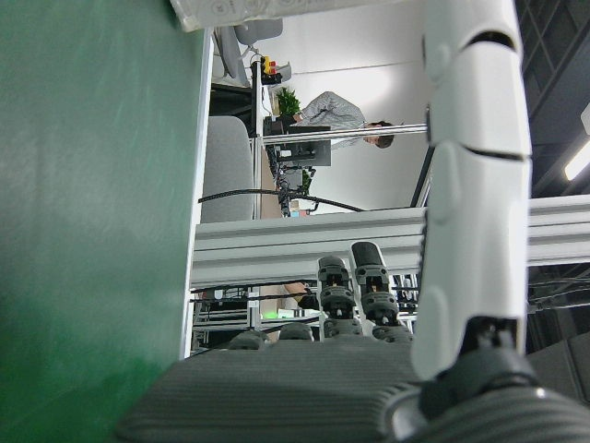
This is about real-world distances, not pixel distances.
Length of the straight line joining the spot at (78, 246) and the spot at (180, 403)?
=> 7.8 cm
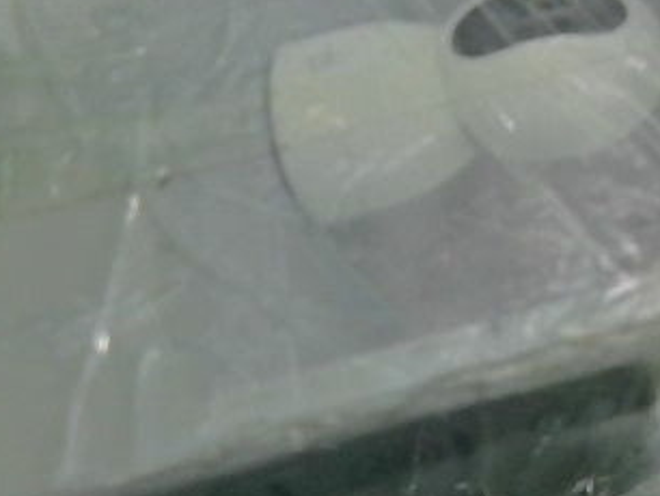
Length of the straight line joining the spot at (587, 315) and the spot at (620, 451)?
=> 2.3 cm
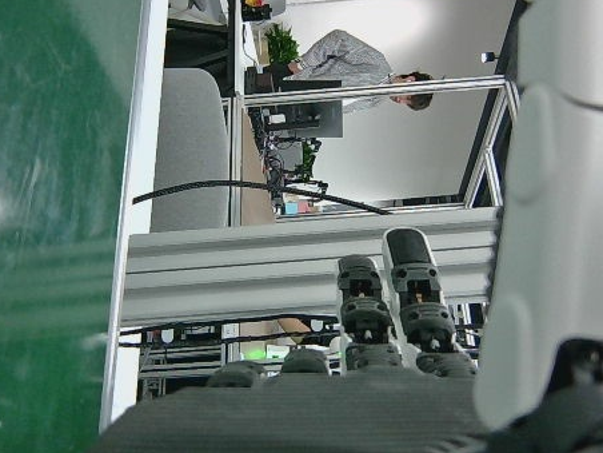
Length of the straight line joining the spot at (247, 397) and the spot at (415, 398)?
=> 2.5 cm
